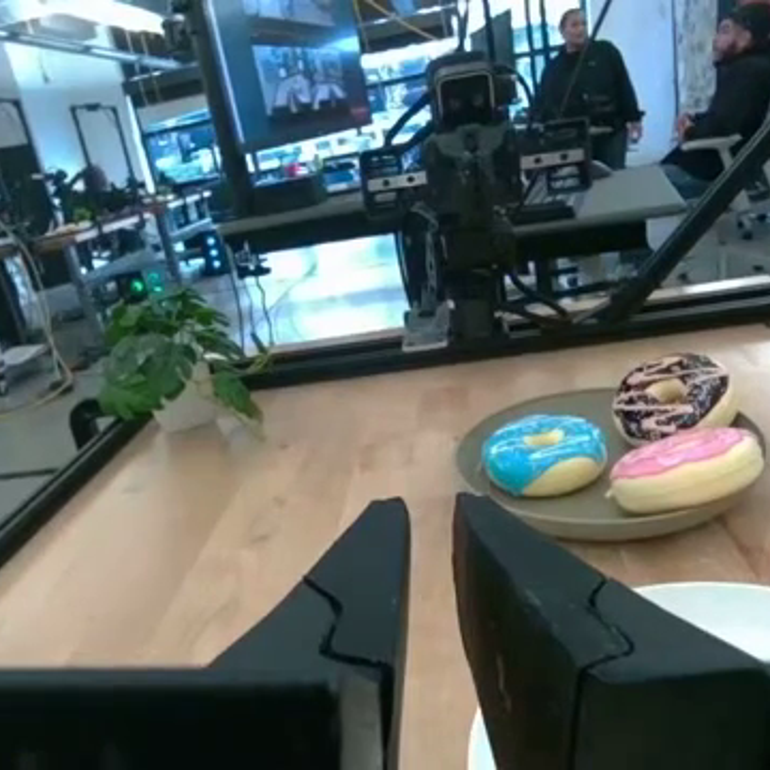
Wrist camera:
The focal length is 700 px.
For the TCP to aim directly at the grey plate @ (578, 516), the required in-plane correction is 122mm to the right and 158mm down.
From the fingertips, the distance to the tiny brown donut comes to 415mm.
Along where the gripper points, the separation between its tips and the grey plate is 271mm.
